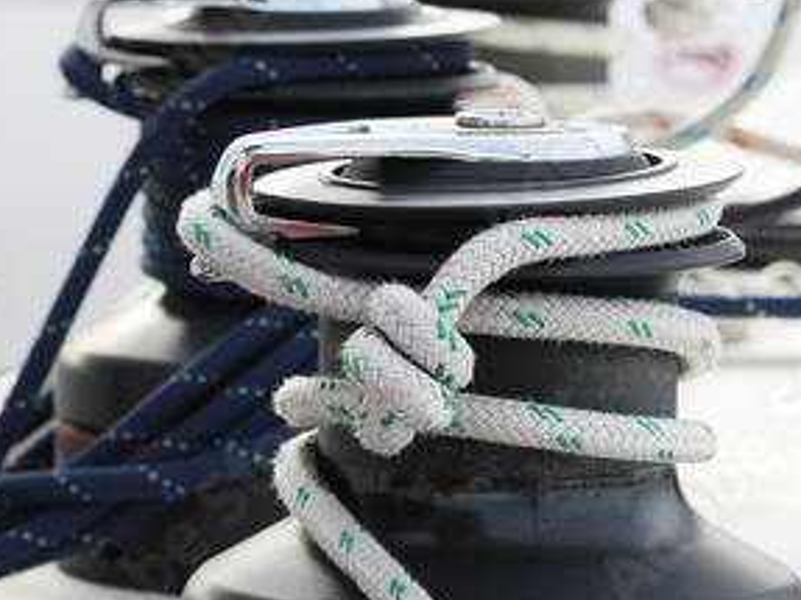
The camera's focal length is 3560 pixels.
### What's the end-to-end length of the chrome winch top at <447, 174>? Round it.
0.13m

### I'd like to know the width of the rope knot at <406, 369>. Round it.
0.03m

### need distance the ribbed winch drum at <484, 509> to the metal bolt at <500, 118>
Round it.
0.10m

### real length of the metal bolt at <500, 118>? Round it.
0.02m

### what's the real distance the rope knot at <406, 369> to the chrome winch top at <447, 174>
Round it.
0.08m

